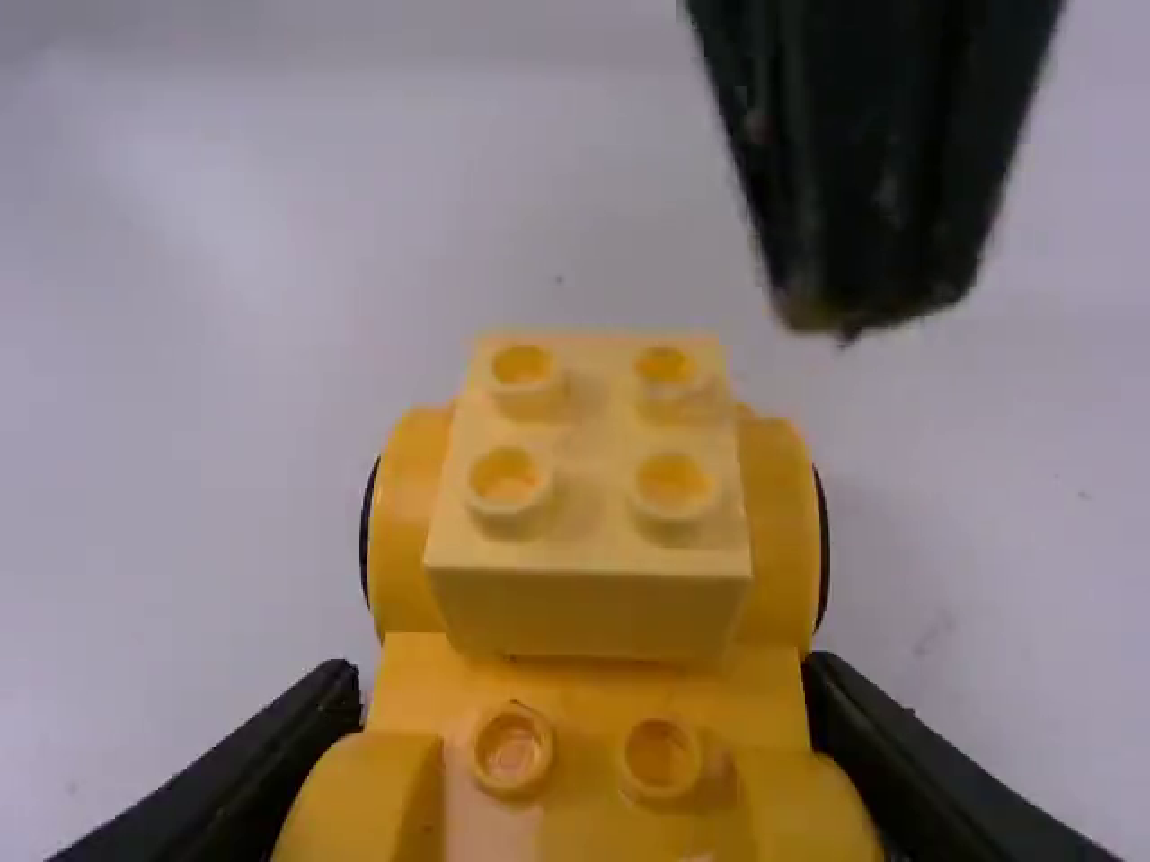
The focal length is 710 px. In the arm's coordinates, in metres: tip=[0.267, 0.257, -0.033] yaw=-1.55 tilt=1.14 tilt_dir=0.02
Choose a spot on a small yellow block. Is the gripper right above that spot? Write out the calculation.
Small yellow block: at (588, 530)
Spot straight below the gripper: (582, 697)
Error right in the image ≈ 0.001 m
Error up in the image ≈ 0.004 m
Image right, in the arm's axes = (cos(yaw), sin(yaw)) = (cos(-1.55), sin(-1.55)) = (0.021, -1.000)
Image up, in the arm's axes = (-sin(yaw), cos(yaw)) = (1.000, 0.021)
Move = error right · image right + error up · image up = 0.001 · (0.021, -1.000) + 0.004 · (1.000, 0.021) = (0.004, -0.001) m
Target = tip + move = (0.267, 0.257) + (0.004, -0.001) = (0.271, 0.256) m
Distance to move = √(0.004² + (-0.001)²) = 0.004 m
Lined up (within 0.02 m)? 0.004 < 0.02, so yes
